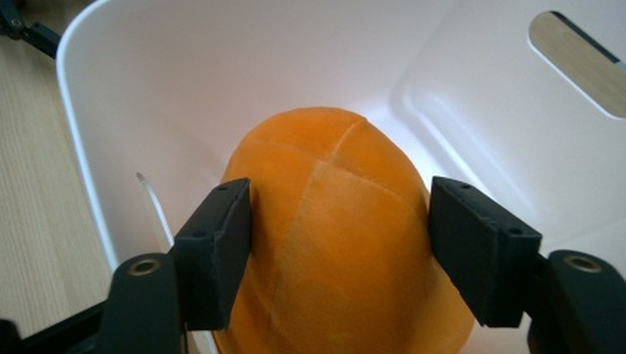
[INFO] the point at x=617, y=149 minus the ball at x=335, y=244 depth: 11.2 centimeters
[INFO] the point at x=451, y=16 minus the point at x=619, y=170 depth: 3.2 centimeters
[INFO] the point at x=21, y=229 minus the point at x=133, y=37 depth: 8.5 centimeters
[INFO] the point at x=414, y=28 minus the point at x=276, y=322 depth: 14.9 centimeters
[INFO] point-to-point distance the ball at x=335, y=244–the point at x=451, y=16: 21.9 centimeters
